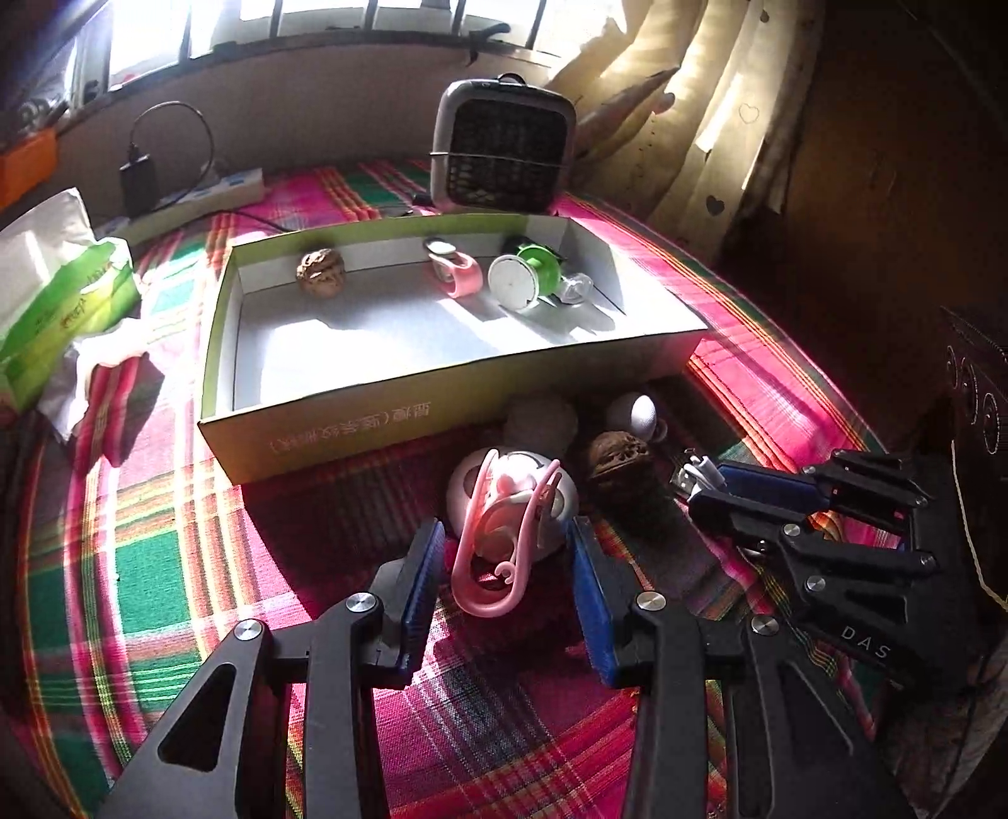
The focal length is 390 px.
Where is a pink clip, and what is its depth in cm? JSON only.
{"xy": [495, 493], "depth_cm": 11.6}
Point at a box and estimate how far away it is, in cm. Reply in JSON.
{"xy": [306, 379], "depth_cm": 15.7}
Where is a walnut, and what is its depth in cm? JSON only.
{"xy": [320, 271], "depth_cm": 18.1}
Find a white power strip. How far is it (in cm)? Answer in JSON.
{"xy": [239, 189], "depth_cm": 27.4}
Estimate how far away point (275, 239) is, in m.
0.179
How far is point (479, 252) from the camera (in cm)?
25.1
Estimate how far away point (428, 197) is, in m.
0.321
